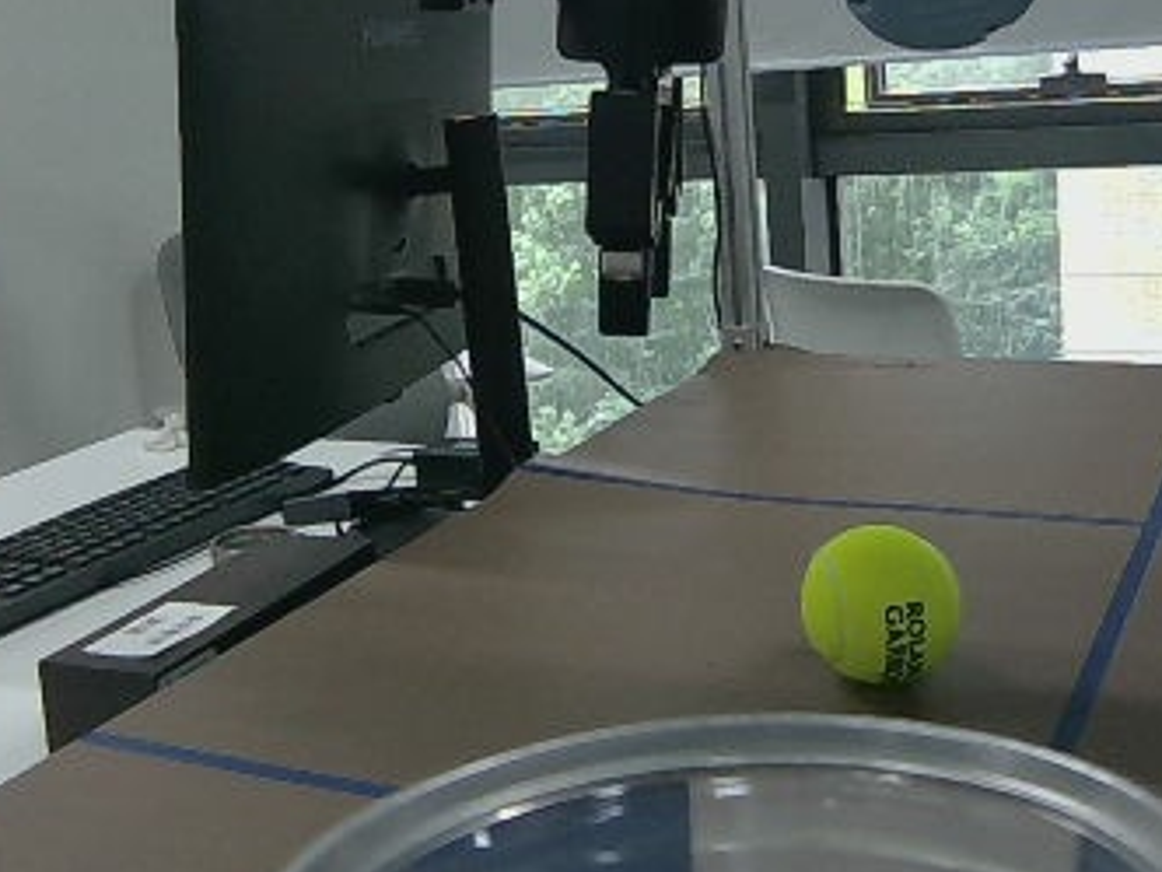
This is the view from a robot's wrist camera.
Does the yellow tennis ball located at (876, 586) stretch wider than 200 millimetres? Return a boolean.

false

